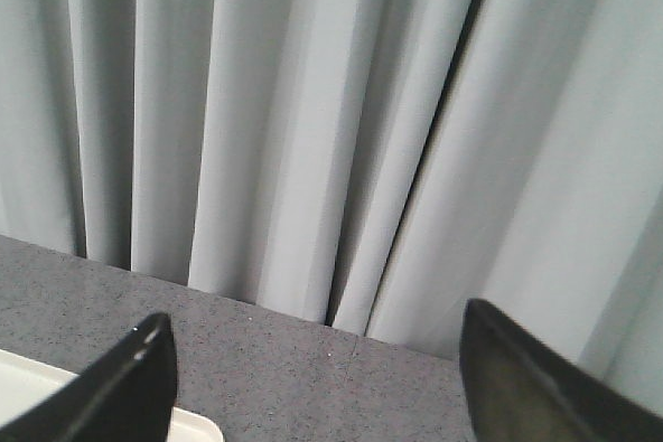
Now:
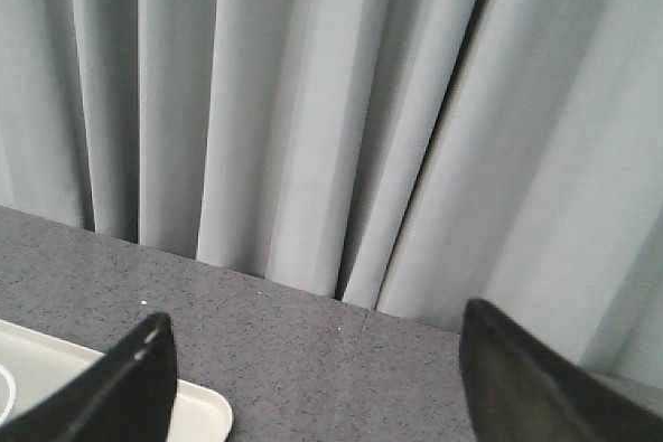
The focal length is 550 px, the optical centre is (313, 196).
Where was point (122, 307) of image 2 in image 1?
[114, 333]
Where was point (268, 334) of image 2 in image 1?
[259, 360]
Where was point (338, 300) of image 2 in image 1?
[329, 326]
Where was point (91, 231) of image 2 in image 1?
[83, 257]
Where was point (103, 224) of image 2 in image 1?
[95, 251]
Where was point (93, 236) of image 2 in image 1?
[85, 263]
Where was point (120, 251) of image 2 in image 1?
[112, 277]
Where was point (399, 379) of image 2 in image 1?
[389, 405]
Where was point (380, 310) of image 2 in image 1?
[370, 336]
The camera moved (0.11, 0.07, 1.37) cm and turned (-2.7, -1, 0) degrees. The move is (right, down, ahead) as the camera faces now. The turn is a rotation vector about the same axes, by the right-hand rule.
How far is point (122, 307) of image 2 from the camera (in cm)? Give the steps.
Same point in image 1: (114, 333)
Lens distortion: small
With the camera's turn undone = (114, 333) rotated by (2.7, 1, 0) degrees = (127, 305)
Shift in x = 127 - 122 = 5 px, too small to triangulate
Estimated depth ≈ 61.0 cm
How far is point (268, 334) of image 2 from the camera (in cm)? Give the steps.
Same point in image 1: (259, 360)
Lens distortion: small
With the camera's turn undone = (259, 360) rotated by (2.7, 1, 0) degrees = (269, 332)
Shift in y = 332 - 334 = -2 px, too small to triangulate
Estimated depth ≈ 60.7 cm
